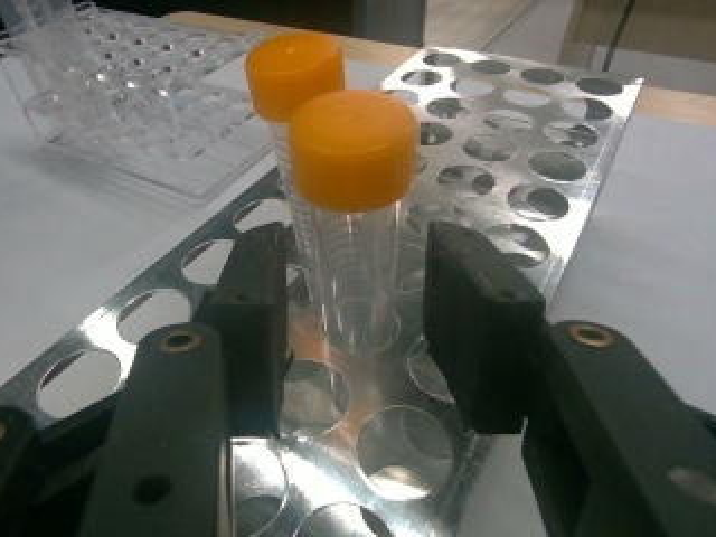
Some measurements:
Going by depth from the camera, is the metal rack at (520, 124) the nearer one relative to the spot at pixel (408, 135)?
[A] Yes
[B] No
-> B
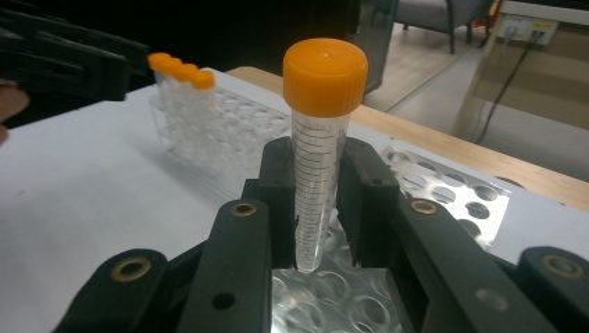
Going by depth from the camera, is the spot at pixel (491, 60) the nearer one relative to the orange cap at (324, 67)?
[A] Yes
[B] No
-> B
